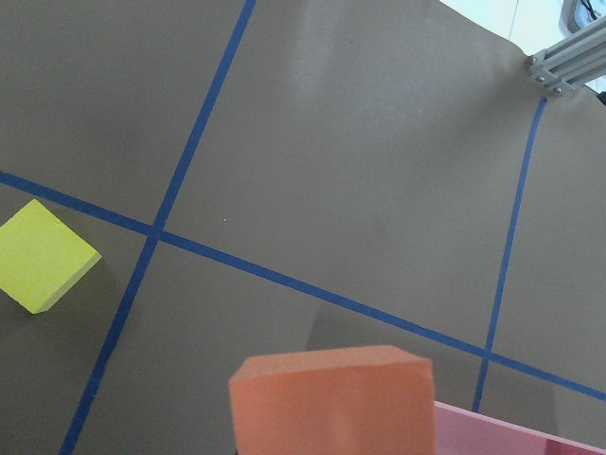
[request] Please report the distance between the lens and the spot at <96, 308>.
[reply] 38.8 cm
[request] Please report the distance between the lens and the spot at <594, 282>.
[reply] 59.2 cm
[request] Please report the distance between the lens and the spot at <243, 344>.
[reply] 42.7 cm
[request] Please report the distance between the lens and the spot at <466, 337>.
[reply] 51.4 cm
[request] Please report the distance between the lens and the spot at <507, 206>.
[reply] 55.6 cm
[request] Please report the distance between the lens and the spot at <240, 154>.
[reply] 44.7 cm
